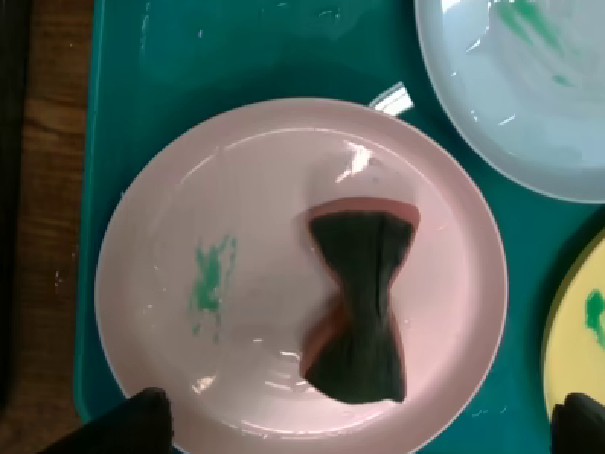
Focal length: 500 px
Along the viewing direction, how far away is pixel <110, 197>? 23.5 centimeters
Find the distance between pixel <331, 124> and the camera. 22.2 centimeters
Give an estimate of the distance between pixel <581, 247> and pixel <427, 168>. 9.7 centimeters
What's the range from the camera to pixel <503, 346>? 25.2 centimeters
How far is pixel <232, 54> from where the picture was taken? 22.5 centimeters
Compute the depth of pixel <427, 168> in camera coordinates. 22.5 centimeters
